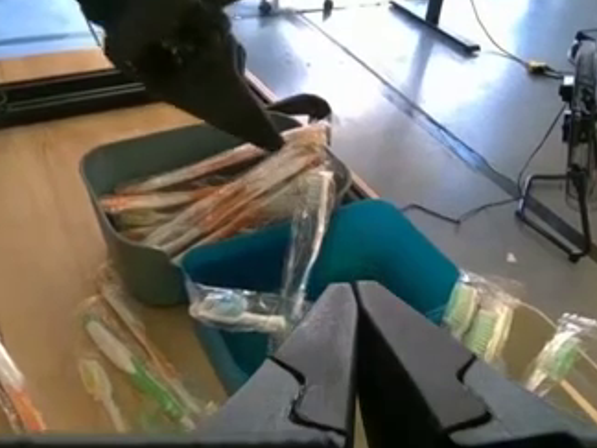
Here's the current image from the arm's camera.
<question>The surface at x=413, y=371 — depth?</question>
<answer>7 cm</answer>
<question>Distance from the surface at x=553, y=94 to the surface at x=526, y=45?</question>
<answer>56 cm</answer>
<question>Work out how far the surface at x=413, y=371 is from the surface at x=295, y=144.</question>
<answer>46 cm</answer>
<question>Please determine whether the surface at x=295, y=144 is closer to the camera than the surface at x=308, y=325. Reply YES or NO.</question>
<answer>NO</answer>
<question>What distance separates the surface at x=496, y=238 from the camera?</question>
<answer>192 cm</answer>
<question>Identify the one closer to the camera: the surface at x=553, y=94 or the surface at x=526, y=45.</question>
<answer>the surface at x=553, y=94</answer>
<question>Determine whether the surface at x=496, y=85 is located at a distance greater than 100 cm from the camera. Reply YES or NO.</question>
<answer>YES</answer>
